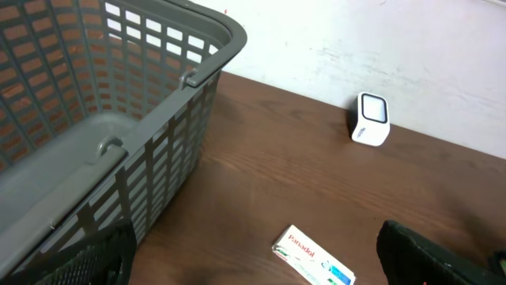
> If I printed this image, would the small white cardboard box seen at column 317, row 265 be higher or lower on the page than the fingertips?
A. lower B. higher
A. lower
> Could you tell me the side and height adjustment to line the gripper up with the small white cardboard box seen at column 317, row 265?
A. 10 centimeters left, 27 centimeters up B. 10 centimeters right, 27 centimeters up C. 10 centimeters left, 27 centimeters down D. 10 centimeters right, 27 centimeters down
D. 10 centimeters right, 27 centimeters down
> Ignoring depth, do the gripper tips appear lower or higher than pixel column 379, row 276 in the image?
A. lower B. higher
B. higher
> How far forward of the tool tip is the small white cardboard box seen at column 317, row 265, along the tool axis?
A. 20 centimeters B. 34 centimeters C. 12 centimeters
A. 20 centimeters
